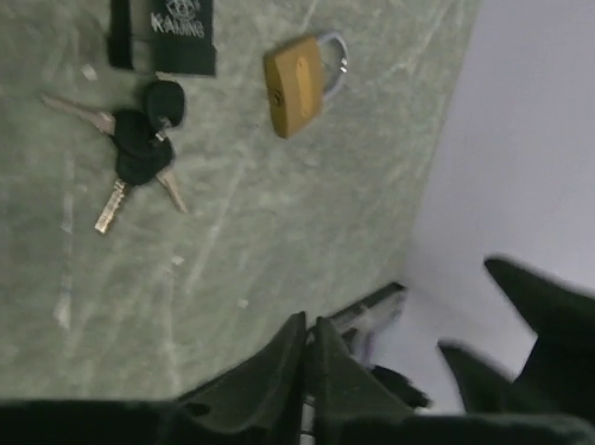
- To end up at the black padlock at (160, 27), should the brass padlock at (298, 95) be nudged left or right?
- left
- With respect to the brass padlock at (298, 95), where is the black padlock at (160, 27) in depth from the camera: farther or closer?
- closer
